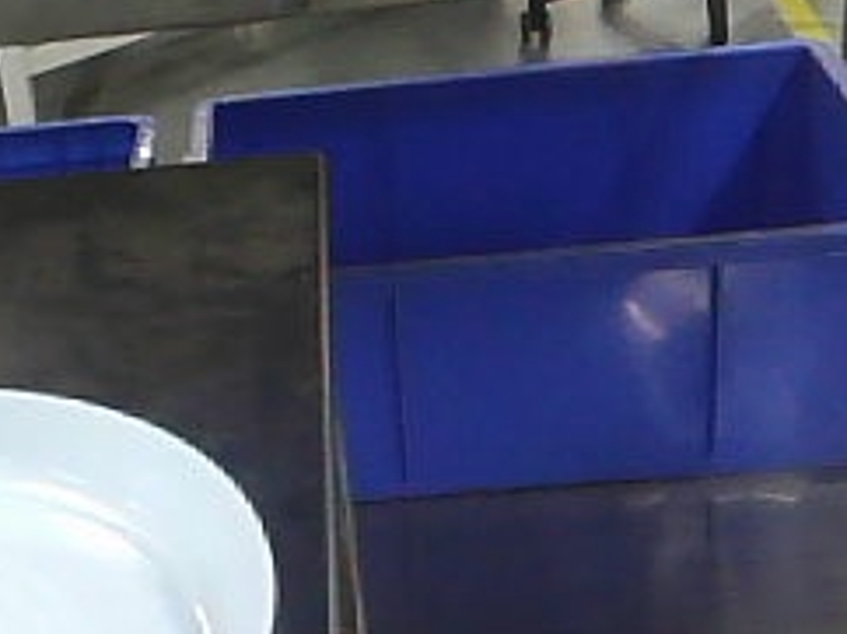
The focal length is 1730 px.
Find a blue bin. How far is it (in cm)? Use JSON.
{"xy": [652, 264], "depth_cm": 105.5}
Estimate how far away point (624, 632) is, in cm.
101.8
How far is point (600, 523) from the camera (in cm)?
112.4
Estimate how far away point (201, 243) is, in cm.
51.2
